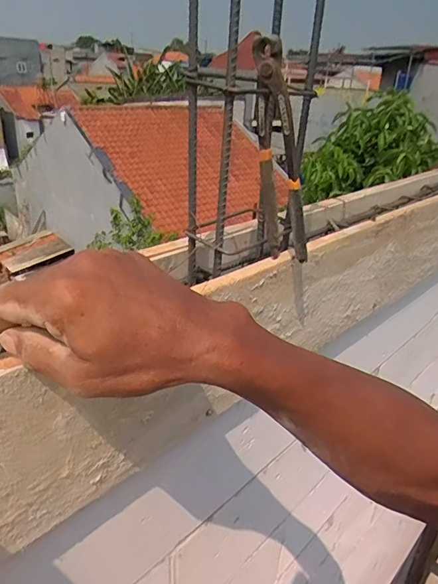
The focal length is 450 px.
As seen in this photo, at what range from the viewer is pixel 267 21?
505mm

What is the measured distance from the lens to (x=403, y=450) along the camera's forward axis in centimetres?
30.4

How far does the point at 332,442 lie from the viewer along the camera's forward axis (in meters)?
0.299

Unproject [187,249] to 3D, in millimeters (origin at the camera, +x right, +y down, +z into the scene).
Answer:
(-36, -48, 507)

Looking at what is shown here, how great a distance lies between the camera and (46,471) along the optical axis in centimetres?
35.7

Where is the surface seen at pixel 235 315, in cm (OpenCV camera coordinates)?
(1.0, 1.5, 27.8)

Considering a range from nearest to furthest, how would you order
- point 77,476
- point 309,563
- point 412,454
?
point 412,454 → point 77,476 → point 309,563

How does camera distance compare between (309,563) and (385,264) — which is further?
(309,563)

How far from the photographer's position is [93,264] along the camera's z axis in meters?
0.259

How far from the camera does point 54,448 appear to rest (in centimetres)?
35.4

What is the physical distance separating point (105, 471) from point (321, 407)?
0.228 metres

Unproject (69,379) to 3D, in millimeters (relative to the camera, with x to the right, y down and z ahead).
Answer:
(-83, 49, 251)

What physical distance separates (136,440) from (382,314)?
20.56 inches

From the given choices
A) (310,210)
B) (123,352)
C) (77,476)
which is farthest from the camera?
(310,210)

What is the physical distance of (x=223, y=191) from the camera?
445 mm

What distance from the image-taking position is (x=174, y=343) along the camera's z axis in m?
0.253

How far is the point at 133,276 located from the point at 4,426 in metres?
0.149

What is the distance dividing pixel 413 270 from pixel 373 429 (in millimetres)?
596

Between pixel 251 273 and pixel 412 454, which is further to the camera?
pixel 251 273

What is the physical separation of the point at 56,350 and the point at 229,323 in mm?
102

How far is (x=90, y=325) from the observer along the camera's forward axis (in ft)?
0.795

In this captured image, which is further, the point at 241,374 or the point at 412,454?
the point at 412,454

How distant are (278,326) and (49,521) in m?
0.309
